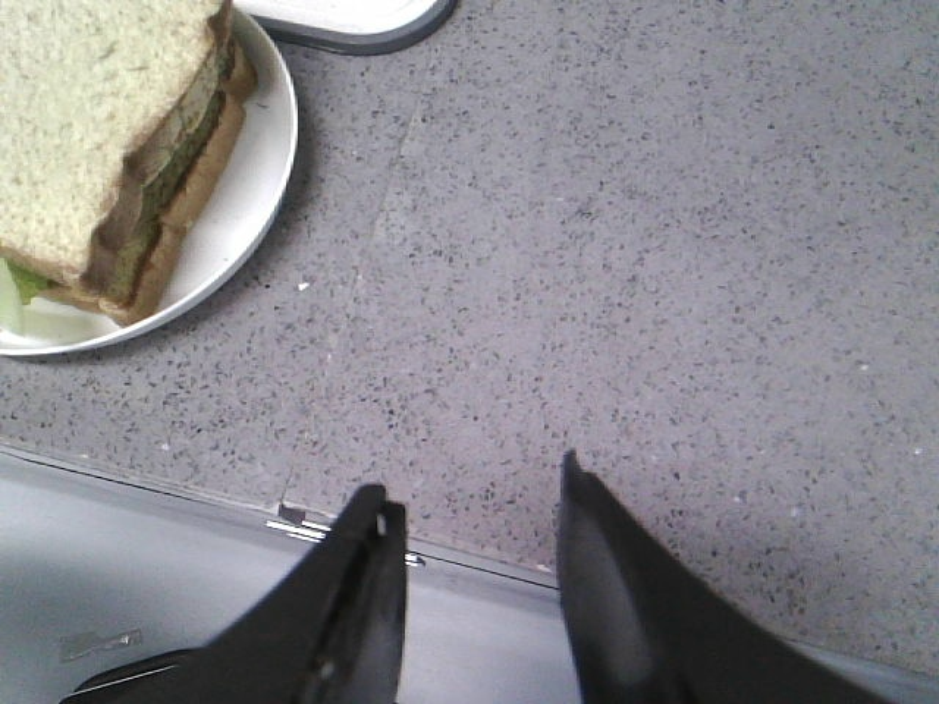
Reaching the bread located at x=87, y=103 means the fingers travel 147 mm left, 56 mm up and 189 mm forward.
Viewed through the wrist-mounted camera, the plate located at x=251, y=207 is displaced vertically from the gripper's boresight by 17 mm up.
Measured sideways from the fingers, the position of the plate located at x=251, y=207 is 90 mm left.
The axial distance from the jaws to the plate located at x=251, y=207 is 192 mm.
